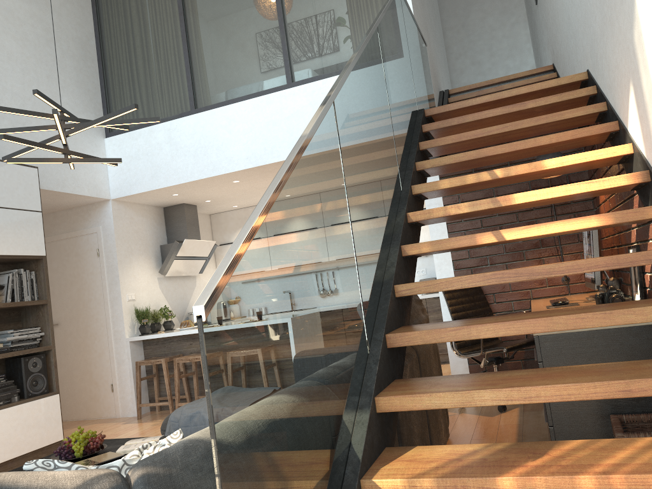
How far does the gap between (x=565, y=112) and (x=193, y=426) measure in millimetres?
2966

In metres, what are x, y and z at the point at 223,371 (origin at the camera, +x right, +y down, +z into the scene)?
(-0.20, 0.25, 1.09)

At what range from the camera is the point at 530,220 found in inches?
190

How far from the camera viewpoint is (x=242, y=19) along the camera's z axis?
19.3 feet

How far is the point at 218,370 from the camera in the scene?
1071 mm

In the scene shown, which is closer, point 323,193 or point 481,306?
point 323,193

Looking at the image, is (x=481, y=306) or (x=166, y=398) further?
(x=166, y=398)

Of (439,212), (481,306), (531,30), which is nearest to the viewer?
(439,212)

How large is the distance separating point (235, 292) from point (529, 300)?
162 inches

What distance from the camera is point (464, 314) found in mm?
4614

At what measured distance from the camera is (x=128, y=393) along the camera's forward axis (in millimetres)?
6153

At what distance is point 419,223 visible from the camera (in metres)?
2.93

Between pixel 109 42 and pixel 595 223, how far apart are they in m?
5.89

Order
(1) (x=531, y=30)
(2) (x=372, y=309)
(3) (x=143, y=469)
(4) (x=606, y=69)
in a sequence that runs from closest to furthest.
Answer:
(3) (x=143, y=469)
(2) (x=372, y=309)
(4) (x=606, y=69)
(1) (x=531, y=30)

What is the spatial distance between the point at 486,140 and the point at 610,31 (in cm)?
94

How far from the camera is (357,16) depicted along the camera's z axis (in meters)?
5.45

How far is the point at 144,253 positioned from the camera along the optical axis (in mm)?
6715

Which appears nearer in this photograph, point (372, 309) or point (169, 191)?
point (372, 309)

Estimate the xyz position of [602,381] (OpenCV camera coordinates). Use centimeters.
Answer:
(79, 39, 161)

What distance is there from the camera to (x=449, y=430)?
388cm

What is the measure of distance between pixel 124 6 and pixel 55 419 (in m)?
4.48

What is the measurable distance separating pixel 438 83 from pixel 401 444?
4757 millimetres

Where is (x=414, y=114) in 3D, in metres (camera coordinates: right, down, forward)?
(0.62, -0.91, 3.94)
